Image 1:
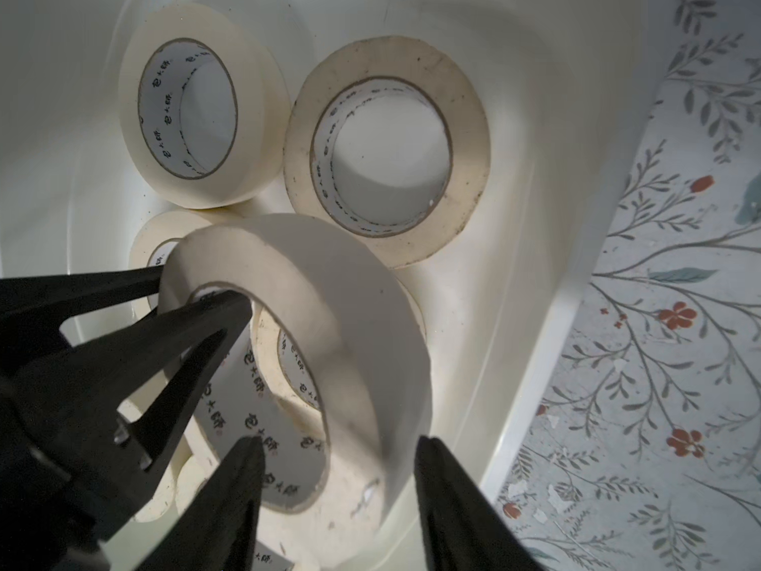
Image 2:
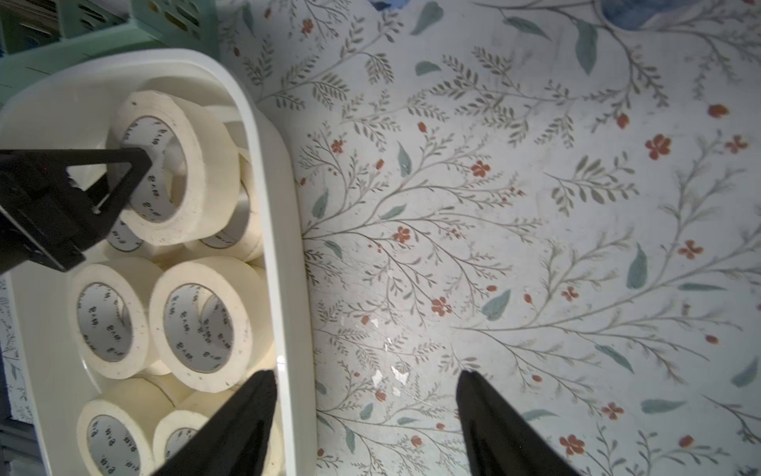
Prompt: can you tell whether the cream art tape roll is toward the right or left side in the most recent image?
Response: left

